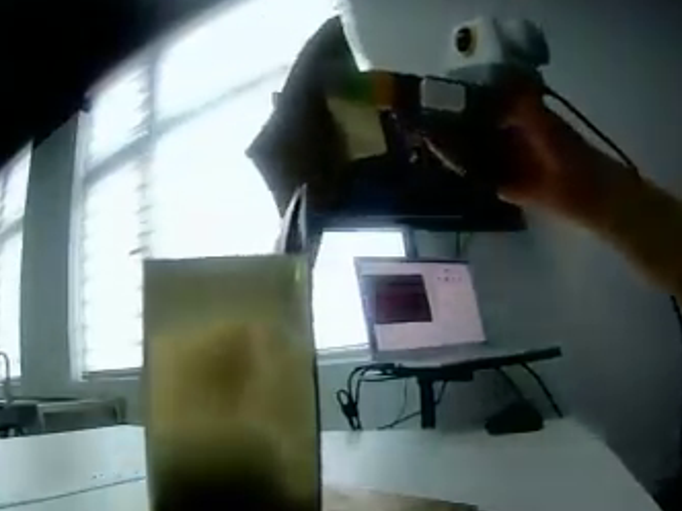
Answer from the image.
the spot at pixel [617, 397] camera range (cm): 103.9
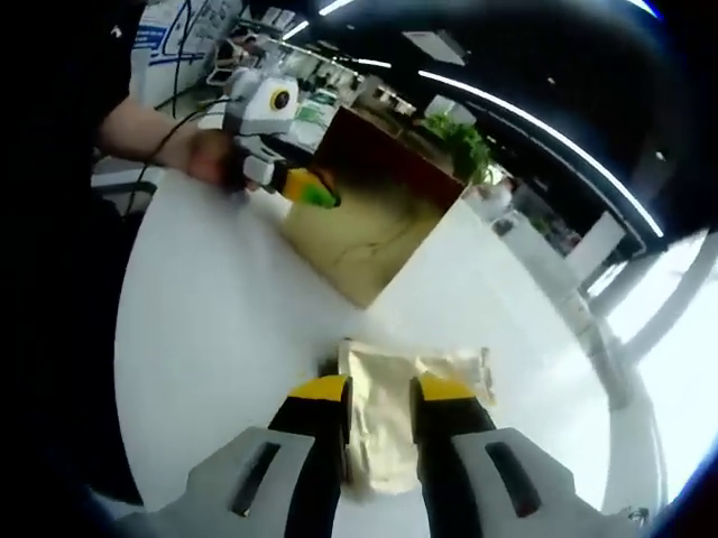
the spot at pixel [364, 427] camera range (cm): 13.9
